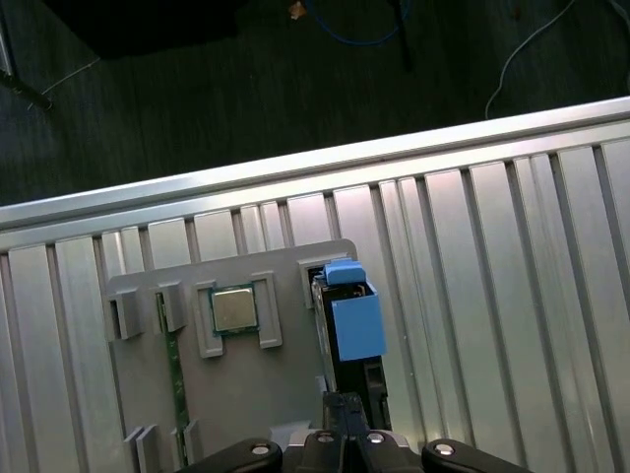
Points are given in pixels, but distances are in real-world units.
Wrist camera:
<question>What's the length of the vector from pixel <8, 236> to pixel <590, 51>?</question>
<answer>148.8 cm</answer>
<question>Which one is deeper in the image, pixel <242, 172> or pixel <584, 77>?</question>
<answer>pixel <584, 77></answer>
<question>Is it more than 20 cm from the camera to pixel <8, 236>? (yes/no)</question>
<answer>yes</answer>
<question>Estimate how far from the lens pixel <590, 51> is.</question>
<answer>116.3 cm</answer>
